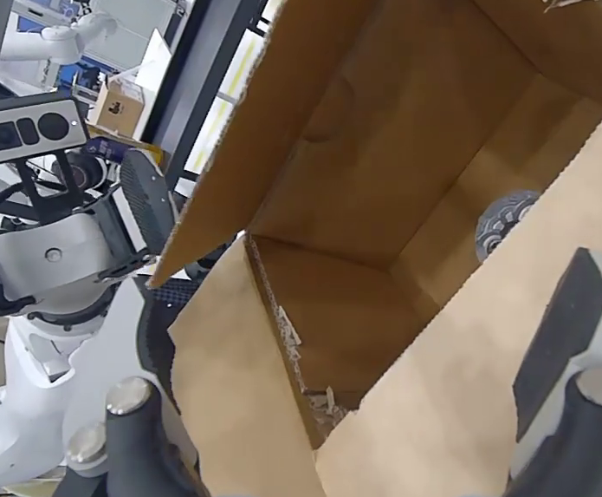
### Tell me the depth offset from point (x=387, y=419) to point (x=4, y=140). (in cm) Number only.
11.9

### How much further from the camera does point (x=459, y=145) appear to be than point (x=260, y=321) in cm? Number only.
6.5

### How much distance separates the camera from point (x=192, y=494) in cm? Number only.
6.8

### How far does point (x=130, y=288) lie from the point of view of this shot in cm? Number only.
11.4

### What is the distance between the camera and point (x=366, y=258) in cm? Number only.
38.6

